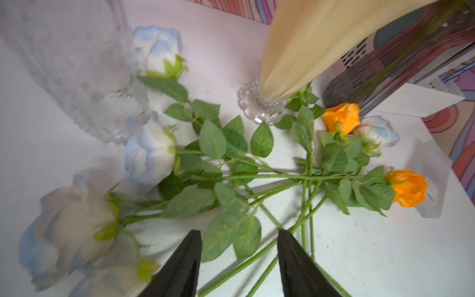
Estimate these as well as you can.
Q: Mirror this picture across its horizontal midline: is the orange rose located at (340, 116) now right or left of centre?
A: right
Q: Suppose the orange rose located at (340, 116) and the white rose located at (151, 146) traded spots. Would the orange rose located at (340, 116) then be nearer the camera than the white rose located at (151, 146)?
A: yes
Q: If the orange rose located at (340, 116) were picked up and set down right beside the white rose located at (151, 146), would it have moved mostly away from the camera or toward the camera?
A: toward the camera
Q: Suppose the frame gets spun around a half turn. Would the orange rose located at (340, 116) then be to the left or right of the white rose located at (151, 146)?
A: left
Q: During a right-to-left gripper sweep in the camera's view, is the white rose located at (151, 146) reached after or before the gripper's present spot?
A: after
